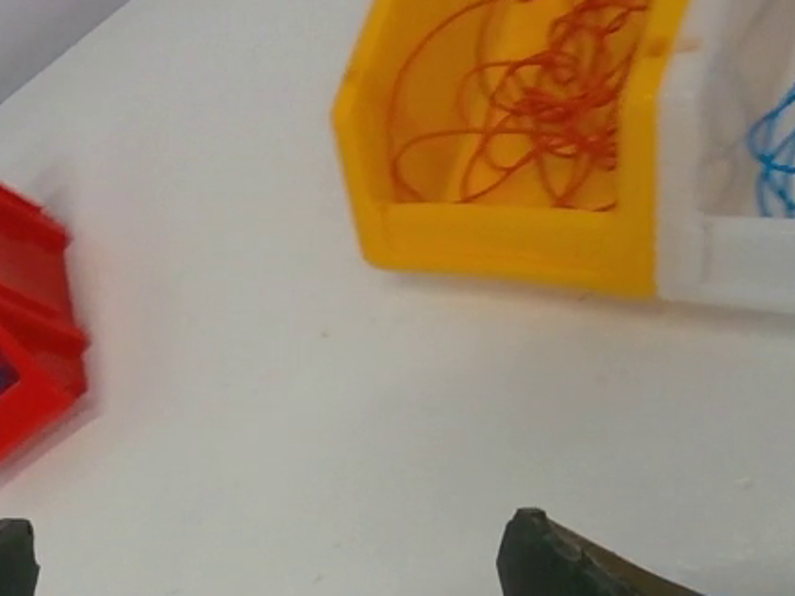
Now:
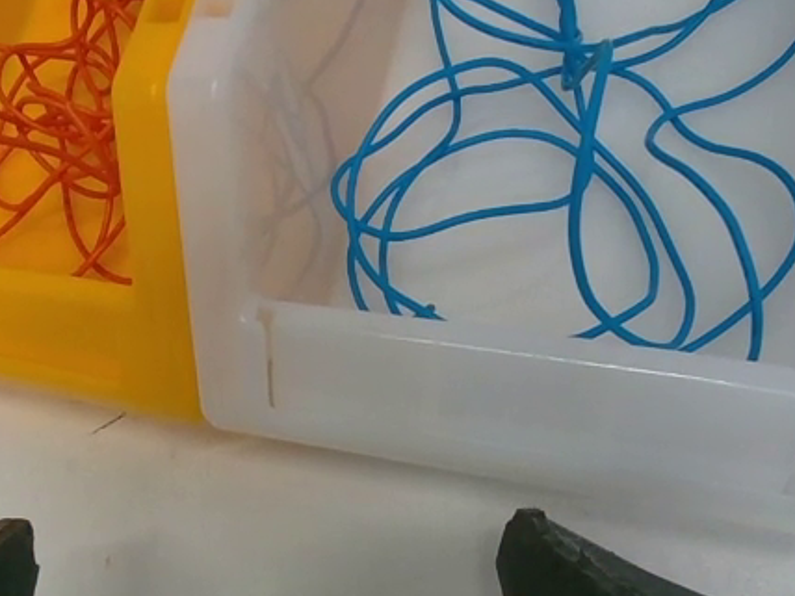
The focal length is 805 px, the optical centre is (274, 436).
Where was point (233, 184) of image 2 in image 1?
[702, 143]
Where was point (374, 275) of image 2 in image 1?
[778, 194]
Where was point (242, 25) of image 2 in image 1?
[713, 49]
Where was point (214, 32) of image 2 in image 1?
[689, 61]
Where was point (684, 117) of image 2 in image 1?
out of view
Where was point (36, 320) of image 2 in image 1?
[555, 234]
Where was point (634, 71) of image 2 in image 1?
out of view
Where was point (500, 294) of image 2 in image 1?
out of view
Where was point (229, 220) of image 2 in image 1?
[698, 163]
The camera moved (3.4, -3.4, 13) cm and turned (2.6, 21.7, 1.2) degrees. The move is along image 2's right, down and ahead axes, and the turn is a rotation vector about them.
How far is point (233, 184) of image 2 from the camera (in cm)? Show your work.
In image 1: (702, 143)
Lens distortion: small
Corrected for the turn = (702, 143) rotated by (-2.6, -21.7, -1.2) degrees = (355, 209)
Shift in x = 355 - 233 = 122 px
Pixels from centre = 355 - 274 = 81 px
Depth = (focal length * move right - pixels from centre * move ahead) / shift = (805 * 3.4 - 81 * 13) / 122 = (2737 - 1053) / 122 = 1684 / 122 = 13.8 cm
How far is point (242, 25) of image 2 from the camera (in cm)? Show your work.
In image 1: (713, 49)
Lens distortion: small
Corrected for the turn = (713, 49) rotated by (-2.6, -21.7, -1.2) degrees = (361, 129)
Shift in x = 361 - 242 = 119 px
Pixels from centre = 361 - 274 = 87 px
Depth = (focal length * move right - pixels from centre * move ahead) / shift = (805 * 3.4 - 87 * 13) / 119 = (2737 - 1131) / 119 = 1606 / 119 = 13.5 cm
